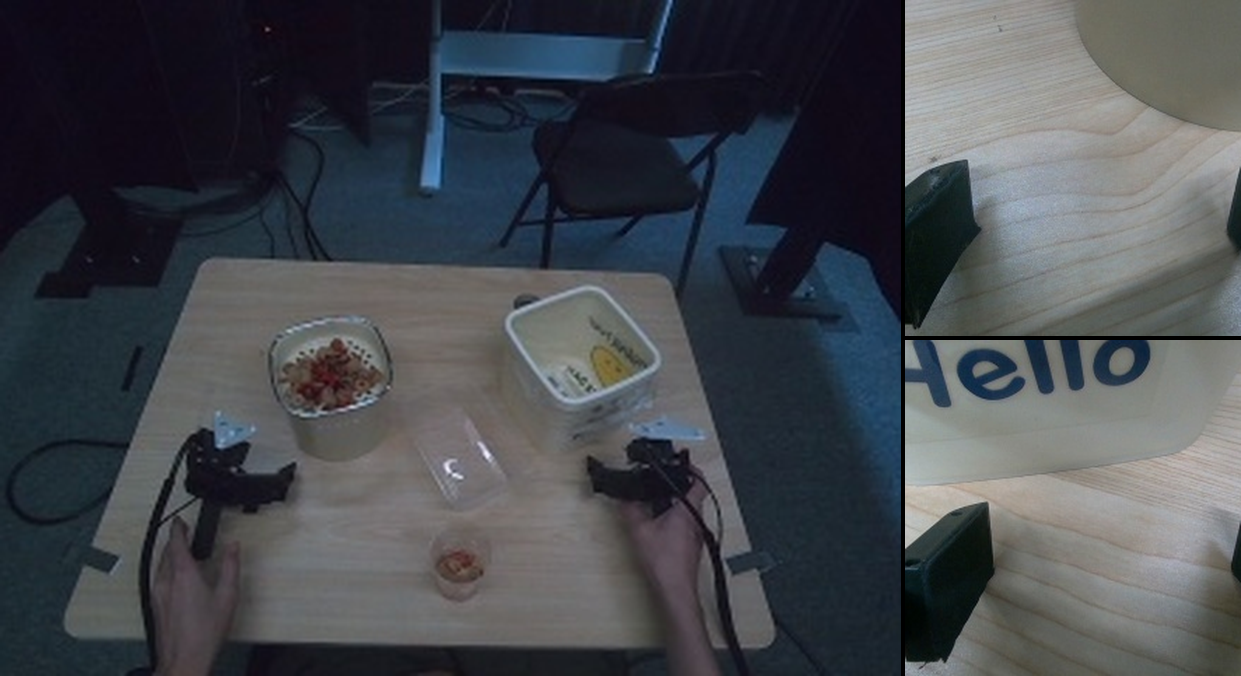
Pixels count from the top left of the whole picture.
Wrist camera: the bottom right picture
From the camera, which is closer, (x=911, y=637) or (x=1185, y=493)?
(x=911, y=637)

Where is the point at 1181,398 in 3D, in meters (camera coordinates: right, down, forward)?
(0.031, -0.032, 0.087)

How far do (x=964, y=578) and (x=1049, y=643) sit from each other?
0.034m

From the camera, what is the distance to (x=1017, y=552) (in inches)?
4.04

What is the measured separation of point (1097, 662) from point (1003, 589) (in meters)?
0.036

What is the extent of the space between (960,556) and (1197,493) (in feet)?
0.272

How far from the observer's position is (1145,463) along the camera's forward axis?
11.7cm

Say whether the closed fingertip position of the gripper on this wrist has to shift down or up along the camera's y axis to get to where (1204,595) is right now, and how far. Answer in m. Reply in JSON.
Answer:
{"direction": "down", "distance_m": 0.021}

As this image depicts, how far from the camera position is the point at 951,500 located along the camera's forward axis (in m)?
0.114

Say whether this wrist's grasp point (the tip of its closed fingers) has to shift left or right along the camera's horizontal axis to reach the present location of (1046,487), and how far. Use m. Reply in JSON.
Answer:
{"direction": "left", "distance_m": 0.022}

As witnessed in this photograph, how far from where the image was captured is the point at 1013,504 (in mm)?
111

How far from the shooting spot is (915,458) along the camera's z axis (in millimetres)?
100

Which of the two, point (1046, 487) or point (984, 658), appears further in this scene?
point (1046, 487)

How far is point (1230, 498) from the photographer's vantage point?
0.355ft

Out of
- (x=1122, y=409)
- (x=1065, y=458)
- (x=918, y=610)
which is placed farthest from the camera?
(x=1065, y=458)

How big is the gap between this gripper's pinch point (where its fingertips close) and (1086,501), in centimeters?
1.2

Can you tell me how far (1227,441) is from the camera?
12.1cm

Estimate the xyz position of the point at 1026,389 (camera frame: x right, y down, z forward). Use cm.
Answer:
(-1.2, -3.0, 7.7)

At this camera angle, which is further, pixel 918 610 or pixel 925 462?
pixel 925 462

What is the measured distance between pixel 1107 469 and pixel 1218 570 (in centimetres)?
5.2

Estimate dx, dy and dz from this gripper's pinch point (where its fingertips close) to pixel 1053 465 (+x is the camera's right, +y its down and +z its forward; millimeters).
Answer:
(-19, -22, 0)

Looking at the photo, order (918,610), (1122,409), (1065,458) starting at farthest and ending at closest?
(1065,458)
(1122,409)
(918,610)

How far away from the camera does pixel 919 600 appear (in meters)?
0.060

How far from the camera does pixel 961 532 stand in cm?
7.2

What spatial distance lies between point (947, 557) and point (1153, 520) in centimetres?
6.8

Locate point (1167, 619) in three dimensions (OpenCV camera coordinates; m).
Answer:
(0.028, 0.033, 0.090)

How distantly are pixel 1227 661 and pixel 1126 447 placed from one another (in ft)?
0.240
